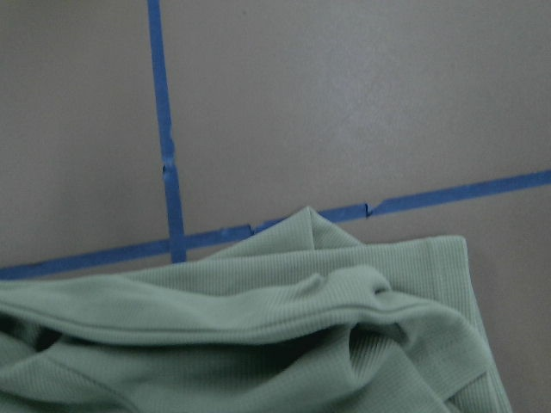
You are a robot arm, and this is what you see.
**quick q: the point at (156, 243) under 50 cm from the cam? (Y/N)**
Y

**quick q: the point at (501, 73) under 70 cm from the cam? (Y/N)**
Y

**quick q: the point at (427, 257) under 11 cm from the cam? (Y/N)**
N

**quick q: the point at (439, 27) under 16 cm from the cam? (Y/N)**
N

**quick q: the point at (172, 267) under 15 cm from the cam? (Y/N)**
N

**quick q: the point at (3, 104) under 12 cm from the cam? (Y/N)**
N

